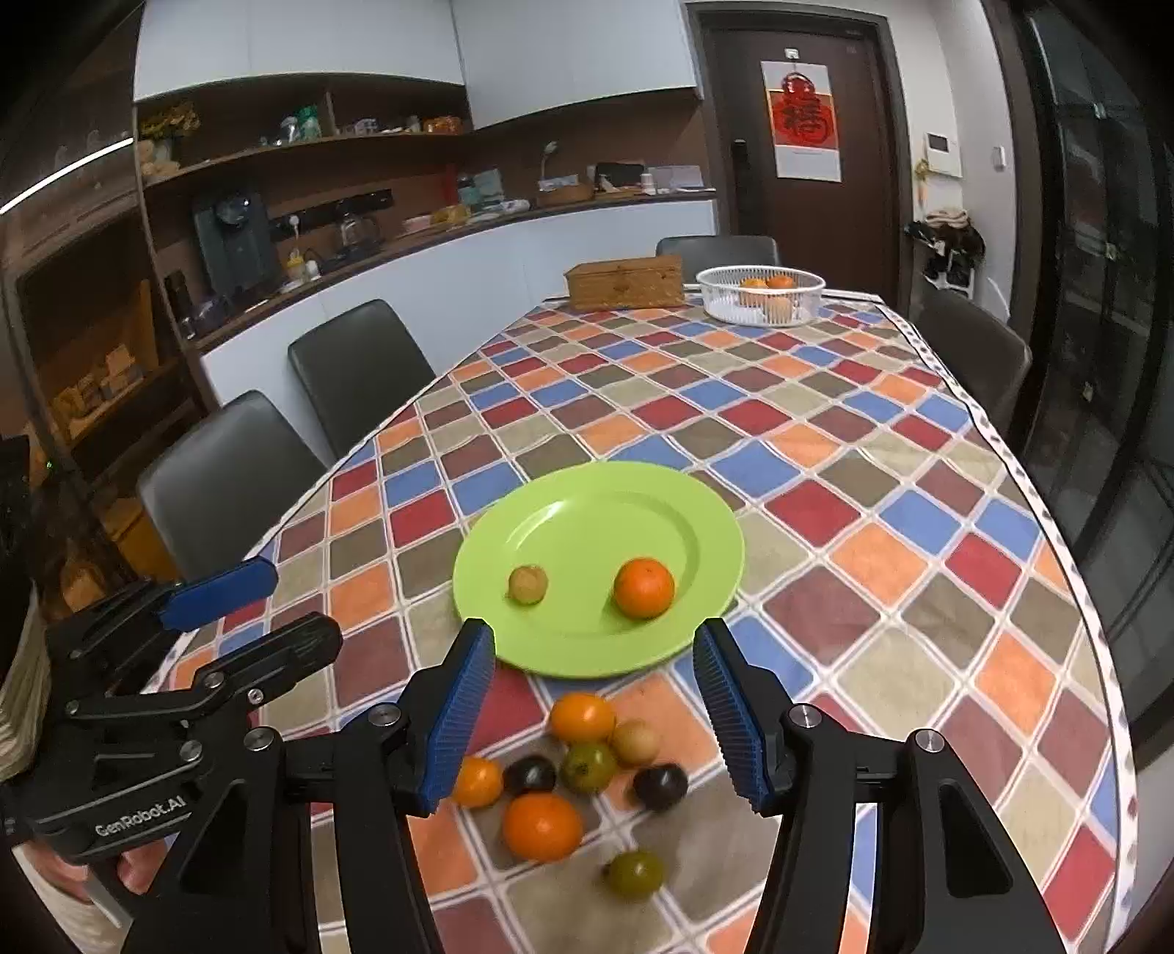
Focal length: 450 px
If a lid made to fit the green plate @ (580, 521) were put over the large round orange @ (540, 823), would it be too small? No
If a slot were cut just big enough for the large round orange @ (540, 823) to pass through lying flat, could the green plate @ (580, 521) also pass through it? No
